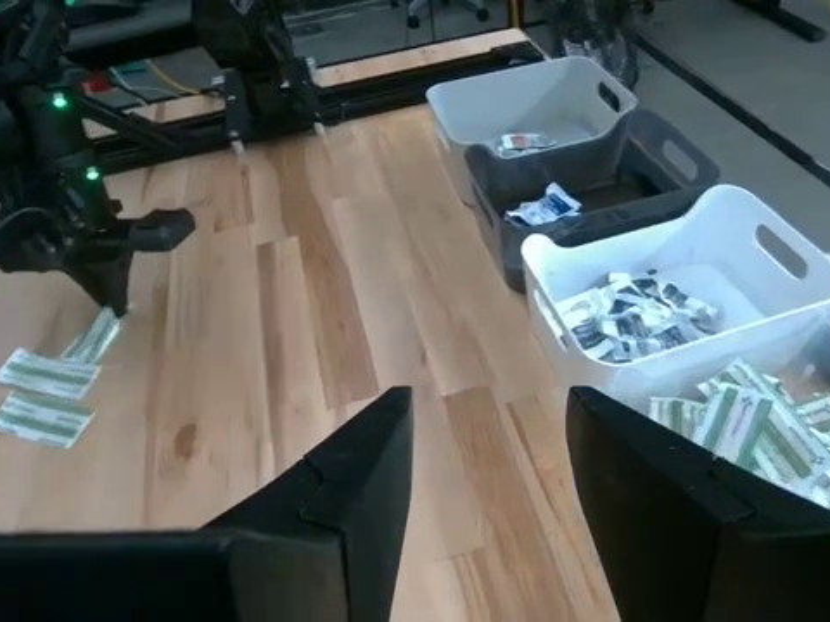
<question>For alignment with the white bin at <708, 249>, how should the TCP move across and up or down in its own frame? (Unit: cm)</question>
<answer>You'd move 21.9 centimetres to the right and 6.5 centimetres down.</answer>
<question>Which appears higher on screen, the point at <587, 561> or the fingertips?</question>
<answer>In the image, the fingertips appear higher than the point at <587, 561>.</answer>
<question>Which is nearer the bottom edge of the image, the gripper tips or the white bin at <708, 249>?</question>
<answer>The gripper tips are closer to the bottom edge than the white bin at <708, 249>.</answer>
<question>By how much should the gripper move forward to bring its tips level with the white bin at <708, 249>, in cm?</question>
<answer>37.7 centimetres ahead.</answer>
